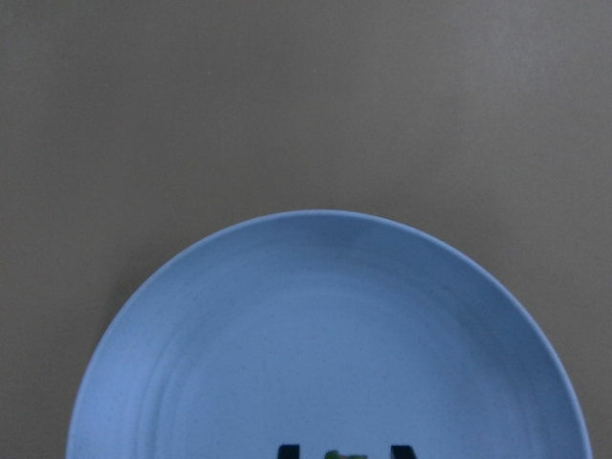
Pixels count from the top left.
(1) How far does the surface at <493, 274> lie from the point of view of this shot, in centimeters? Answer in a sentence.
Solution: The camera is separated from the surface at <493, 274> by 21.9 centimeters.
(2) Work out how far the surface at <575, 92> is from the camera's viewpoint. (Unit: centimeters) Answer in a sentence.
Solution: The surface at <575, 92> sits 23.0 centimeters from the camera.
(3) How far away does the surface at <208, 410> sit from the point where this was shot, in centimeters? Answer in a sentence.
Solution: The range from the camera to the surface at <208, 410> is 21.8 centimeters.
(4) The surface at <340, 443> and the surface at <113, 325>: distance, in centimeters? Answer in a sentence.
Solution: The distance of the surface at <340, 443> from the surface at <113, 325> is about 12.0 centimeters.
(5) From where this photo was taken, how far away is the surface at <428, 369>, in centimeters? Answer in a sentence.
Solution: The surface at <428, 369> sits 21.1 centimeters from the camera.
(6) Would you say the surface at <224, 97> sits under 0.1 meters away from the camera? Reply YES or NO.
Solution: NO.
